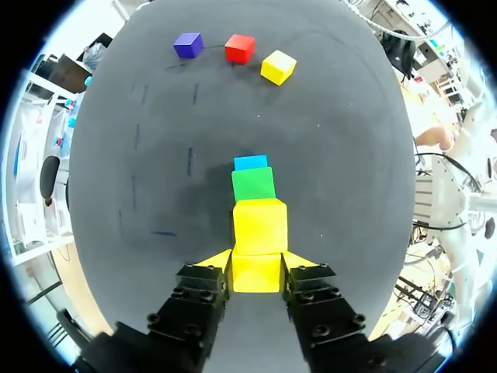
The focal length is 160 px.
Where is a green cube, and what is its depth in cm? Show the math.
Position in the image: (252, 183)
Endpoints: (233, 186), (272, 182)
Apparent size = sqrt((272 - 233)**2 + (186 - 182)**2) = 39 px
Actual size ~ 2.9 cm
Distance from the camera = focal length * actual size / apparent size = 160 * 2.9 / 39 = 11.9 cm
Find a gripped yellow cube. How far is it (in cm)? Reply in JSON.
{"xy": [256, 272], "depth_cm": 9.2}
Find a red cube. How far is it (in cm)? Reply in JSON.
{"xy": [238, 56], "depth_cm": 15.8}
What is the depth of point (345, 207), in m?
0.19
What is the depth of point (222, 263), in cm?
8.6
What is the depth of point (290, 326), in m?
0.19
